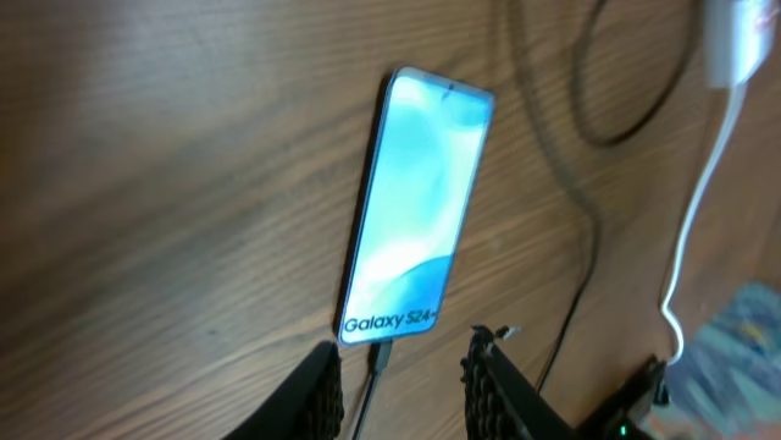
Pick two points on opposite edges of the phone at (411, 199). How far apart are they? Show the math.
True size ≈ 15.9 cm
Edges: (375, 340), (444, 78)
Apparent size = √((444 − 375)² + (340 − 78)²) = 271 px
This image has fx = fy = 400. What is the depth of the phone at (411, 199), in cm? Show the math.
Distance = focal length × true size / apparent size = 400 × 15.9 / 271 = 23.5 cm
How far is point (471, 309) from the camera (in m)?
0.308
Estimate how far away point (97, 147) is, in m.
0.147
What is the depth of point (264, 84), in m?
0.173
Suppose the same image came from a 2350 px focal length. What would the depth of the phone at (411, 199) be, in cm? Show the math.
Distance = focal length × true size / apparent size = 2350 × 15.9 / 271 = 137.9 cm
